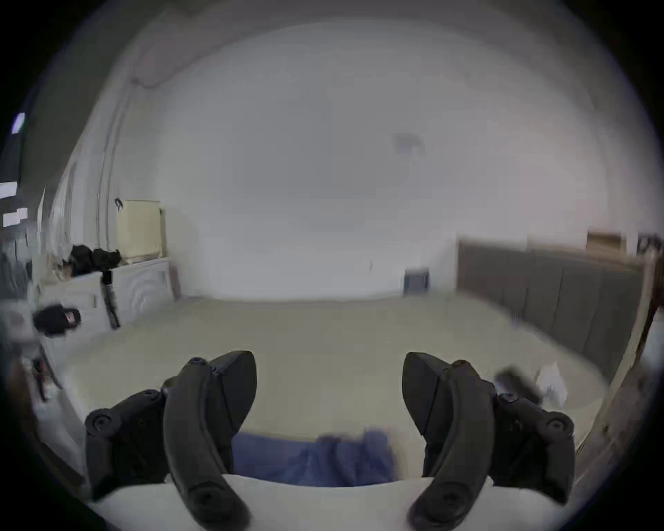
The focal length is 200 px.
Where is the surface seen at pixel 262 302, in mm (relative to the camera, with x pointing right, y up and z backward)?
(-493, -257, -1316)

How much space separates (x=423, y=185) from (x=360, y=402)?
1299 millimetres

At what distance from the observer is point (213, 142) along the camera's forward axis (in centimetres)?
123.3

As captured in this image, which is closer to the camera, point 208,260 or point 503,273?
point 503,273

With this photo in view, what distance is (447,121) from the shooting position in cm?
110.2

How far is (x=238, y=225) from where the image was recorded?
128.5 cm

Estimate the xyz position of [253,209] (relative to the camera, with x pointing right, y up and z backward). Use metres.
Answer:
(-0.551, 0.395, -1.267)

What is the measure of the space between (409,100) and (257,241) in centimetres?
160.9

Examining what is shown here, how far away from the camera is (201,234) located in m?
1.316

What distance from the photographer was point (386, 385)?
48.7cm

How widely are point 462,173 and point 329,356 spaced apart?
1.485 metres

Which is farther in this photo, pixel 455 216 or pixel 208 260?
pixel 208 260

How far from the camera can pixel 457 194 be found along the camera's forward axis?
1.168 meters

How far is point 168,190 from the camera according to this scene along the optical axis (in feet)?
4.287

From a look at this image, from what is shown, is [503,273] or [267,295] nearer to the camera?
[503,273]

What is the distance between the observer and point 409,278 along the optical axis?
1242mm

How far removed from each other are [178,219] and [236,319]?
1071 millimetres

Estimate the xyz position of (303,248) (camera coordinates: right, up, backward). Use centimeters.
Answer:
(-18.5, 11.4, -127.0)

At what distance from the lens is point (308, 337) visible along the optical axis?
85.3 cm

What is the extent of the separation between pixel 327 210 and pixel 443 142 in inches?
40.73

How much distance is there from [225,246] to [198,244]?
0.900ft
